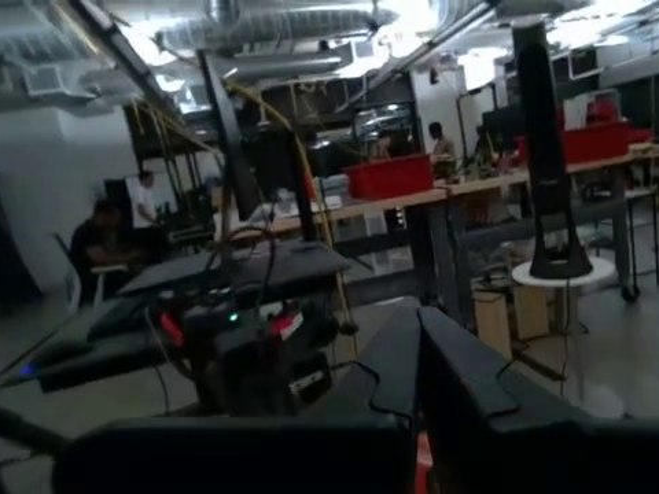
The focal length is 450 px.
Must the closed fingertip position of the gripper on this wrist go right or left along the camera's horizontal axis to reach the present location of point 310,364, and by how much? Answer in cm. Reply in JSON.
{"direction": "left", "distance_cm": 4.3}

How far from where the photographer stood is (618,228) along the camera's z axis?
2754 mm

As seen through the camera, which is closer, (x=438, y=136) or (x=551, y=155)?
(x=551, y=155)

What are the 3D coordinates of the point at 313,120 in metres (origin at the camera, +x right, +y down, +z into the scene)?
(-0.188, -1.624, 5.761)

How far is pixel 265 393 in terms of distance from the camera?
514 mm

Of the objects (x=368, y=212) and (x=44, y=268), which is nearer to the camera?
(x=368, y=212)

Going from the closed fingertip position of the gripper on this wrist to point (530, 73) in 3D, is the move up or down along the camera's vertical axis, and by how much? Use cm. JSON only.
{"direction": "up", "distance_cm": 65.4}

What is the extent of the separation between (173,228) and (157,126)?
210.3 cm

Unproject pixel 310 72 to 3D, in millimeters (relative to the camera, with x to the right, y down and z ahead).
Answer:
(-216, -2155, 5541)

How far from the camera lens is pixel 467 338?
82mm

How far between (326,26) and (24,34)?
2.629 metres

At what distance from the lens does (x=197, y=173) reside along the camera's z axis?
5.474 meters

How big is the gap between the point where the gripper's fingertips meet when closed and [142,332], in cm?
110.3

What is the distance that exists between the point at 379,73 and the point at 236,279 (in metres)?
5.152

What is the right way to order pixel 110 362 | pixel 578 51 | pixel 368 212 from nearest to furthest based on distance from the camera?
pixel 110 362
pixel 368 212
pixel 578 51

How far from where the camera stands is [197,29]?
435.4cm

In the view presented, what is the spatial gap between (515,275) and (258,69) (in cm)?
443.4

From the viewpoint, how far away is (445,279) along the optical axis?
102.30 inches

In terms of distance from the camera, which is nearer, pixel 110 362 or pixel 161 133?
pixel 110 362

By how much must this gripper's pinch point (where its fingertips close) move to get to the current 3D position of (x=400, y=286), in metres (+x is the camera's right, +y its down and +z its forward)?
(0.446, 0.237, 2.789)

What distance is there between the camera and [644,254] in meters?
3.271

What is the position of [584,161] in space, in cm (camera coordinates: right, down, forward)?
(149.1, -50.4, 246.9)

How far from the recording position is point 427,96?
550.5 cm

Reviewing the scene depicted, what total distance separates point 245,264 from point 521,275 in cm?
118.3

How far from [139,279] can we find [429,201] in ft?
5.084

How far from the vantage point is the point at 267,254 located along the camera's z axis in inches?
51.51

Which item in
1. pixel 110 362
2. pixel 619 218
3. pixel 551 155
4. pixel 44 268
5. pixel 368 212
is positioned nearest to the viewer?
pixel 110 362
